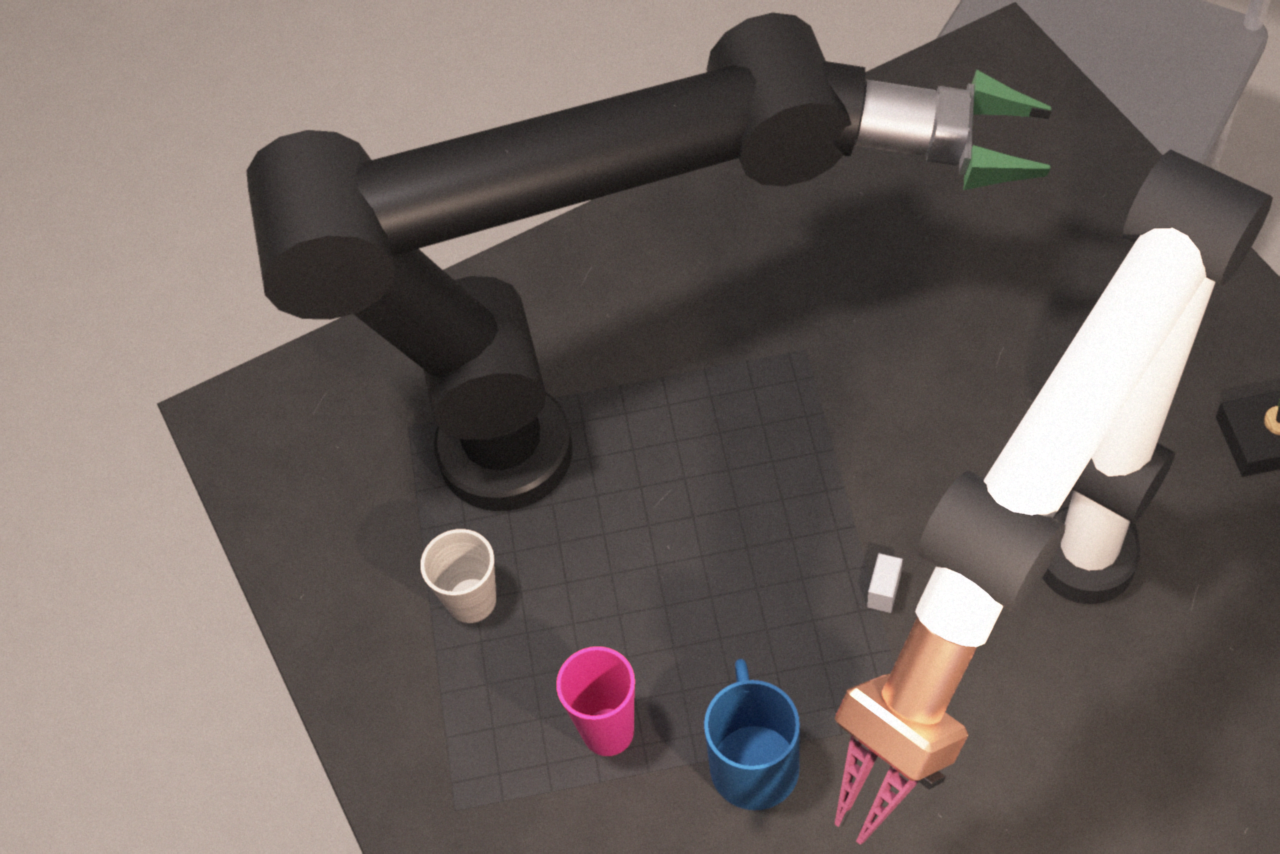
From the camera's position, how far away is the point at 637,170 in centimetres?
143.5

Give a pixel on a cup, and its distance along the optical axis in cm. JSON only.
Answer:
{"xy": [598, 694], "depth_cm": 153.3}

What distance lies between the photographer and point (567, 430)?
5.528ft

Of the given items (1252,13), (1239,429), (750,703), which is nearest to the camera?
(750,703)

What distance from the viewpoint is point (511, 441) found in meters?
1.627

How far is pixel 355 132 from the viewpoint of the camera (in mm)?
3190

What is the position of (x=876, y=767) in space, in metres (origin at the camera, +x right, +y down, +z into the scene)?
(0.210, 0.302, 1.512)

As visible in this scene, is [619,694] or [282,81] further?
[282,81]

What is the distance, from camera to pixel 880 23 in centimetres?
322.9

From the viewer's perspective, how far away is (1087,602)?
157.1 cm

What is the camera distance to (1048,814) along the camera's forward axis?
4.846 ft

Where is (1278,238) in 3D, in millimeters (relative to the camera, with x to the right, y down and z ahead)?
(1083, -320, 2892)

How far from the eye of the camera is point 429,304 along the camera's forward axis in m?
1.440

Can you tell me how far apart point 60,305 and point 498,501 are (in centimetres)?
165.9

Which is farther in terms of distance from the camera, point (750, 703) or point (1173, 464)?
point (1173, 464)

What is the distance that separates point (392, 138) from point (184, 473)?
2.516 feet

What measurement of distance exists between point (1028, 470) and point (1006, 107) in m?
0.490

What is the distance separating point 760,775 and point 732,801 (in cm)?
8.1
